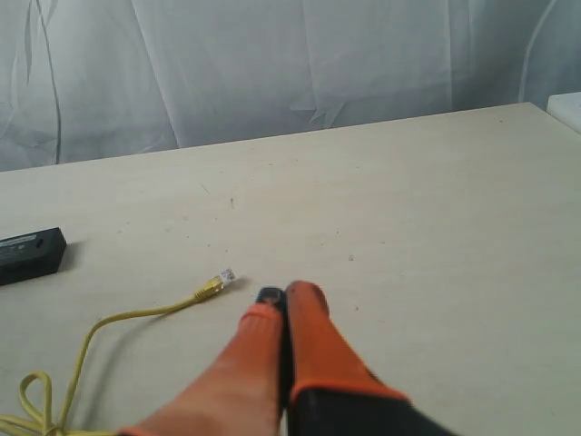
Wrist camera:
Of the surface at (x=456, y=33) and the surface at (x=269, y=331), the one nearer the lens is the surface at (x=269, y=331).
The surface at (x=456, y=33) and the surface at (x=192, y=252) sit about 0.52 m from each other.
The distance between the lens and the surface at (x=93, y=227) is 0.53 m.
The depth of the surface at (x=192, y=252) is 0.46 m.
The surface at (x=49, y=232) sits 0.47 m from the camera.
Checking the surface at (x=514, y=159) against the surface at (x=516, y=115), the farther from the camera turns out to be the surface at (x=516, y=115).
